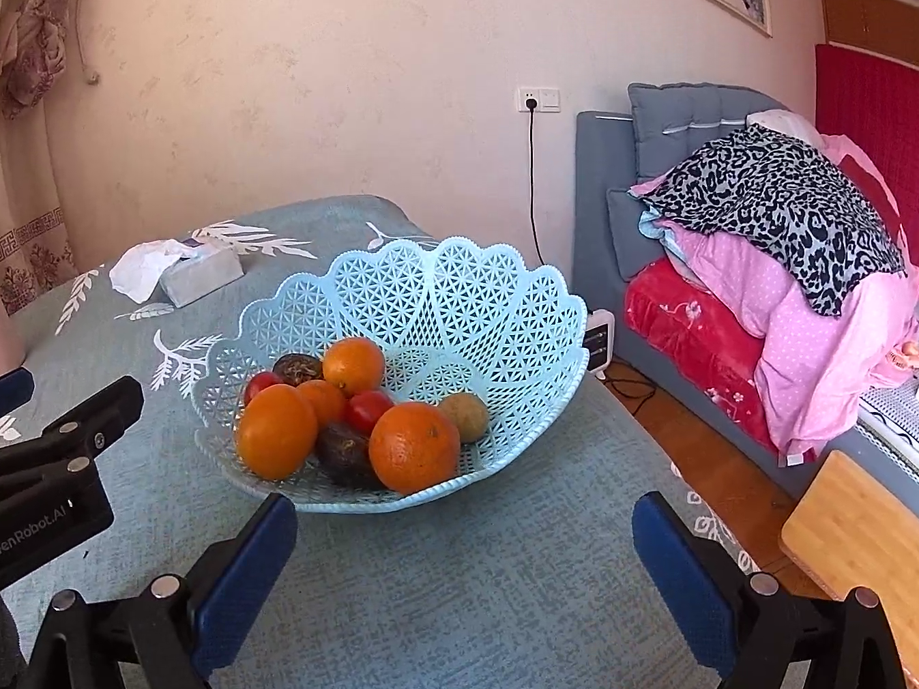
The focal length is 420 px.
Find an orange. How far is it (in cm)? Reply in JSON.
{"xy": [414, 449], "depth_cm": 16.2}
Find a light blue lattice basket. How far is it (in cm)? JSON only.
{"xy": [459, 316], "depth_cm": 28.5}
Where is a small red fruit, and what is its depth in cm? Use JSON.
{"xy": [364, 408], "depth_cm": 21.3}
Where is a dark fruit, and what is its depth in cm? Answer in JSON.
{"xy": [293, 368], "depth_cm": 23.8}
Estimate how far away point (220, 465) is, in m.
0.156
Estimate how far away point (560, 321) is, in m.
0.225
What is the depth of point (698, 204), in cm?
110.8
